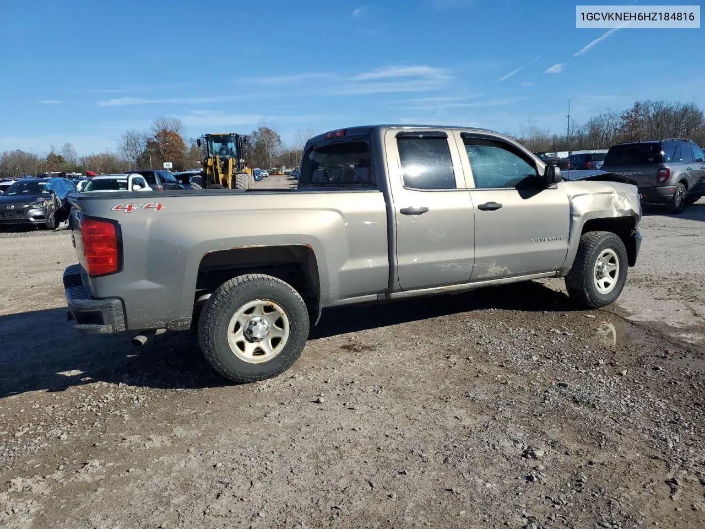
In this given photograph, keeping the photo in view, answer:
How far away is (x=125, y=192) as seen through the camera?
4.32 metres

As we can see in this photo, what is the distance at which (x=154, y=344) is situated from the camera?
16.8 feet

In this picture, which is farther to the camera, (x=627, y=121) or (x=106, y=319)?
(x=627, y=121)

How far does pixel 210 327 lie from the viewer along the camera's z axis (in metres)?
3.91

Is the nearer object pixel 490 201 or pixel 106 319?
pixel 106 319

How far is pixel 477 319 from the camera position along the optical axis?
5648 millimetres

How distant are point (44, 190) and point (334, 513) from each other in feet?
58.4

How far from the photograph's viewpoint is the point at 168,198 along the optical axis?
3789mm

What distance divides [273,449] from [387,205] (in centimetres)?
221

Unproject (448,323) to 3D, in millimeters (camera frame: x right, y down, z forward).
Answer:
(983, 609, 5535)

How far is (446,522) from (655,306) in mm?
4522

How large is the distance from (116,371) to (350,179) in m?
2.67

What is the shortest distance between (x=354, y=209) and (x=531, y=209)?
1956 mm

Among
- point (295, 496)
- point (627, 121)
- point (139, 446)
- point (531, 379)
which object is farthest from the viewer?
point (627, 121)

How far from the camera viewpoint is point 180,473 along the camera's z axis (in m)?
2.96

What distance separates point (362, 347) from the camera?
194 inches

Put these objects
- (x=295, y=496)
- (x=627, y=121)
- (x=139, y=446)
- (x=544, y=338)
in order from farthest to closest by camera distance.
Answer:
(x=627, y=121) → (x=544, y=338) → (x=139, y=446) → (x=295, y=496)

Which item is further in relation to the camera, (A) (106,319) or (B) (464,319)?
(B) (464,319)

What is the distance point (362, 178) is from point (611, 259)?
119 inches

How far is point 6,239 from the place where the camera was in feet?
47.0

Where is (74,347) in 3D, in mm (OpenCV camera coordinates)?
(-2611, 783, 5047)

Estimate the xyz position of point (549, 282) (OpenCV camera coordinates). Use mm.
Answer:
(2644, 248, 7227)

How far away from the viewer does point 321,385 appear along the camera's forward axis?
13.5ft
